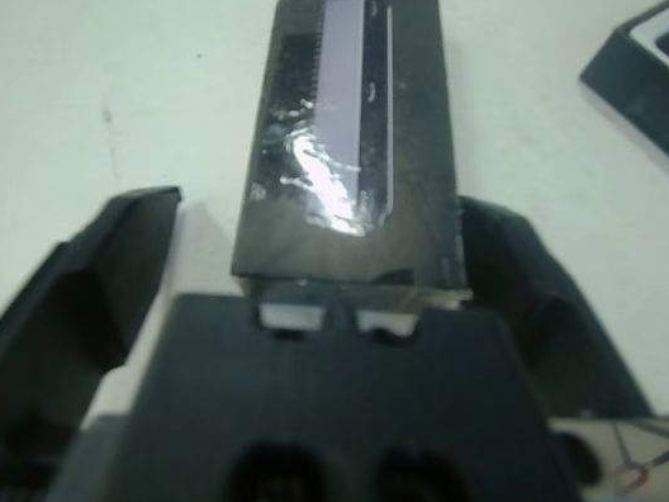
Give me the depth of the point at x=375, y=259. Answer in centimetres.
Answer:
Looks like 8.5 cm.
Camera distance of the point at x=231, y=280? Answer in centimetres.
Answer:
10.8 cm.
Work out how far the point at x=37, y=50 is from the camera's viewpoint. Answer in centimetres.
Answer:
It's about 14.6 cm away.
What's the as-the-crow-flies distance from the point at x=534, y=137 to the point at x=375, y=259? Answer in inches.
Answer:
They're about 3.3 in apart.
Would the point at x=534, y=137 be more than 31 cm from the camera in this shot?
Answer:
nope
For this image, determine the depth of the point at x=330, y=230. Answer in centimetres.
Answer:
That's 8.7 cm.
